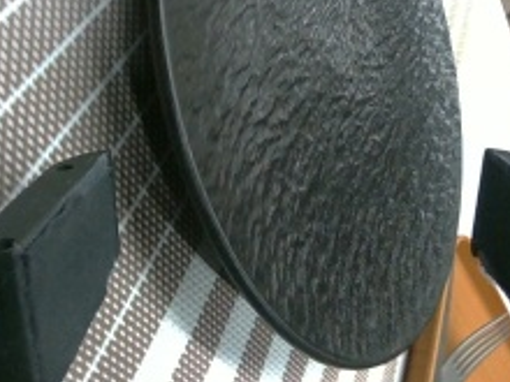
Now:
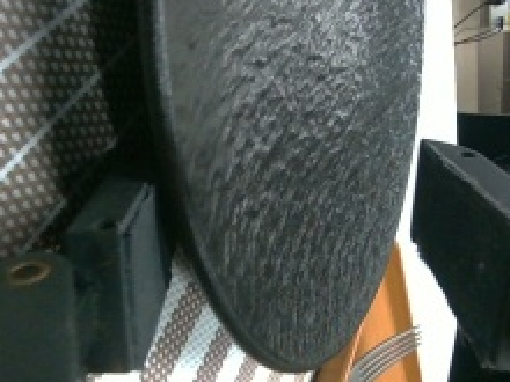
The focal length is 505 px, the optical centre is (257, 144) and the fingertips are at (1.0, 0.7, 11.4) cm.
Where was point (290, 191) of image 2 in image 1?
[335, 216]
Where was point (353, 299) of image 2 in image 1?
[418, 299]
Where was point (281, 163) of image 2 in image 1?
[324, 190]
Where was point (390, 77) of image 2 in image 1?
[424, 89]
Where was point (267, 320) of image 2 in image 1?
[324, 328]
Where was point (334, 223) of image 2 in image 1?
[387, 234]
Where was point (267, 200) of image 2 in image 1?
[312, 229]
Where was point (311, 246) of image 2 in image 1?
[366, 259]
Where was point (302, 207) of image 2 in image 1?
[350, 227]
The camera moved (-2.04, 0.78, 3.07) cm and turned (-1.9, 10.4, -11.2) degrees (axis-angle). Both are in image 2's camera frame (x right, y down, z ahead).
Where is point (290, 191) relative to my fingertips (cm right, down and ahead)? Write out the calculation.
Same point in image 1: (335, 216)
Lens distortion: small
With the camera's turn undone = (335, 216) rotated by (1.9, -10.4, 11.2) degrees = (230, 203)
Disparity in x = 230 - 290 = -60 px
Pixels from centre = 230 - 257 = -27 px
Depth = (focal length * move right - pixels from centre * move ahead) / disparity = (505 * (-2.04) - (-27) * 3.07) / (-60) = (-1030.2 - (-82.89)) / (-60) = -947.31 / (-60) = 15.8 cm
Right of the camera = (x - centre x) * depth / focal length = (290 - 257) * 15.8 / 505 = 1.0 cm
Down from the camera = (y - centre y) * depth / focal length = (191 - 144) * 15.8 / 505 = 1.5 cm
Offset = (right, down, depth) - fingertips = (1.0, 1.5, 15.8) - (1.0, 0.7, 11.4) = (0.0, 0.8, 4.4) cm
Is that point where the fingertips would close? no
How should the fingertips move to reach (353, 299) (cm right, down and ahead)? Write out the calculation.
Same point in image 1: (418, 299)
Lens distortion: small
With the camera's turn undone = (418, 299) rotated by (1.9, -10.4, 11.2) degrees = (291, 294)
Disparity in x = 291 - 353 = -62 px
Pixels from centre = 291 - 257 = 34 px
Depth = (focal length * move right - pixels from centre * move ahead) / disparity = (505 * (-2.04) - 34 * 3.07) / (-62) = (-1030.2 - 104.38) / (-62) = -1134.58 / (-62) = 18.3 cm
Right of the camera = (x - centre x) * depth / focal length = (353 - 257) * 18.3 / 505 = 3.5 cm
Down from the camera = (y - centre y) * depth / focal length = (299 - 144) * 18.3 / 505 = 5.6 cm
Offset = (right, down, depth) - fingertips = (3.5, 5.6, 18.3) - (1.0, 0.7, 11.4) = (2.5, 4.9, 6.9) cm
Is that point where the fingertips would close? no
